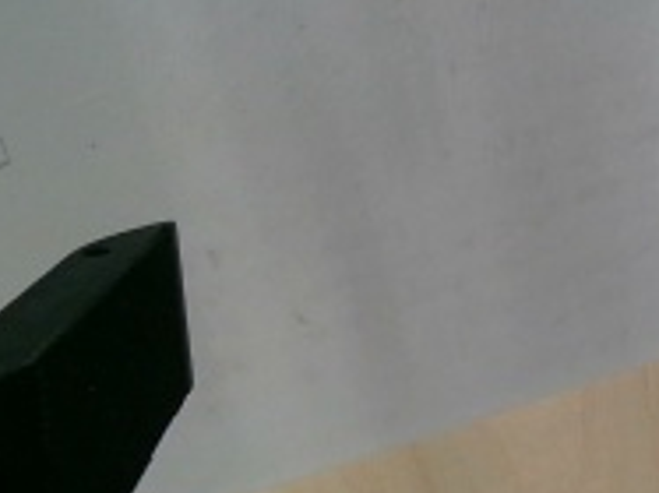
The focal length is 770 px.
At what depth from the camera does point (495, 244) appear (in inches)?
7.82

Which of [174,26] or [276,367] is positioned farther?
[276,367]

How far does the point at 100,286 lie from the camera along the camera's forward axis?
0.276 feet

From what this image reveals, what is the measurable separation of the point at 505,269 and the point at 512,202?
18mm

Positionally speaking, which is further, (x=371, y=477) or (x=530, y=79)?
(x=371, y=477)

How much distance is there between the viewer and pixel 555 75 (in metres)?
0.188

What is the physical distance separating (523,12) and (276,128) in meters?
0.067

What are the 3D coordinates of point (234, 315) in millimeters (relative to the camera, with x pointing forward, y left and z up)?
(200, 23, -17)

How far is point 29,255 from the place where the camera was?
0.636 ft

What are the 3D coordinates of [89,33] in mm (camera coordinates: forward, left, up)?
(181, 54, 49)

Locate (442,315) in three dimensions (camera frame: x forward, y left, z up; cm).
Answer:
(20.3, -3.0, -1.8)

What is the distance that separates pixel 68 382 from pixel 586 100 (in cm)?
15.4

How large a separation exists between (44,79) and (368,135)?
76 mm

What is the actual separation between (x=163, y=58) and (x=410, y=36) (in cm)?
5.8

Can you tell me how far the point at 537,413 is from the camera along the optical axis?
21.4 cm

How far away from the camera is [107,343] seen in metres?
0.084

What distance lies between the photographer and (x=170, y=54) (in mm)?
183

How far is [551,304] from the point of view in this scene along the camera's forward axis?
0.668 ft

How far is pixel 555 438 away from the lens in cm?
21.6

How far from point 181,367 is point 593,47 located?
13.7 cm
